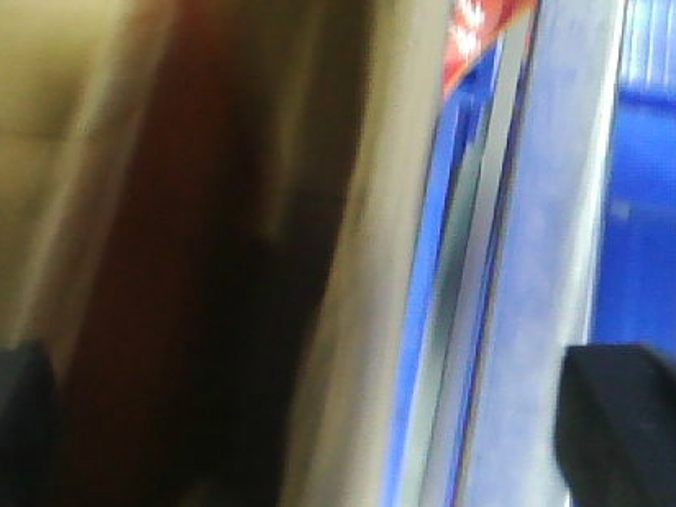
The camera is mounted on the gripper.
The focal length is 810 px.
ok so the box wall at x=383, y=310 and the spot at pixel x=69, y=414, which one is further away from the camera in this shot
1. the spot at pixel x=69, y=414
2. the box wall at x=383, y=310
1.
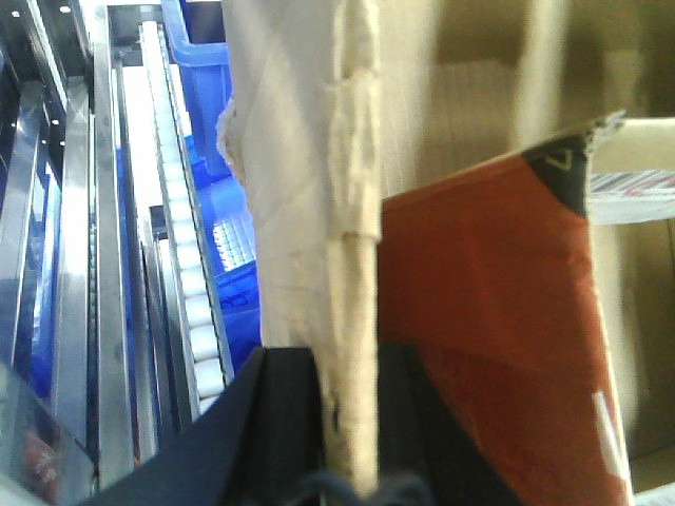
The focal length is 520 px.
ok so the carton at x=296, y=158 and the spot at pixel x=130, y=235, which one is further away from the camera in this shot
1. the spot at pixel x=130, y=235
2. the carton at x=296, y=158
1.
